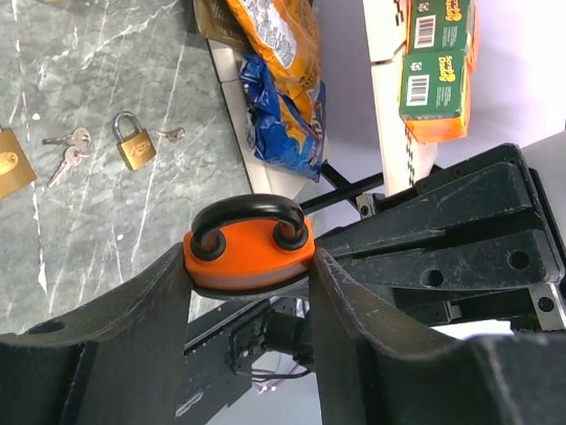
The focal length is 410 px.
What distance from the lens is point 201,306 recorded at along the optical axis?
1.793 ft

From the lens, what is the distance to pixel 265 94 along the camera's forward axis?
19.45 inches

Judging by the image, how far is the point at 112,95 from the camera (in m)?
0.401

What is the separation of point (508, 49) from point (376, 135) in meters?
0.269

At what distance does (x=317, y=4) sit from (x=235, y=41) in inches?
13.39

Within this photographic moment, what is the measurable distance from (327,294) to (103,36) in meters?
0.392

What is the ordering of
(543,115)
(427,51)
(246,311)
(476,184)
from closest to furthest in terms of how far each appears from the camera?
(476,184) → (427,51) → (246,311) → (543,115)

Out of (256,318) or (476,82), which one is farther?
(476,82)

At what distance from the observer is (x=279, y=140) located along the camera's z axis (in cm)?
52.5

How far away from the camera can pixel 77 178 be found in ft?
1.231

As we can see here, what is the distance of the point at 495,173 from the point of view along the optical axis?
17.0 cm

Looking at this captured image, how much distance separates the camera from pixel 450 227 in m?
0.176

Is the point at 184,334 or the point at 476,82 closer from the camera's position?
the point at 184,334

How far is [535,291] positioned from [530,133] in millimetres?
646

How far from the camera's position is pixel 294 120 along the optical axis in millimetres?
580

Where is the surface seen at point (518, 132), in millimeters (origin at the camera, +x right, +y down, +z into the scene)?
(409, -139, 718)

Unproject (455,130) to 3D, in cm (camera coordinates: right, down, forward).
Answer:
(21.4, -10.2, 51.2)

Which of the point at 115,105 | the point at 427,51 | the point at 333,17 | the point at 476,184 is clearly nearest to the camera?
the point at 476,184

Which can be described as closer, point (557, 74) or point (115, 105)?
point (115, 105)

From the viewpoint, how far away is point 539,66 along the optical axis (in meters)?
0.686

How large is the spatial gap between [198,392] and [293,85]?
44.1 cm

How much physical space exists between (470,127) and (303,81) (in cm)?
35.3

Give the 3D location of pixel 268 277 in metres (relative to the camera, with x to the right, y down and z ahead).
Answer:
(-0.005, 0.021, 0.133)
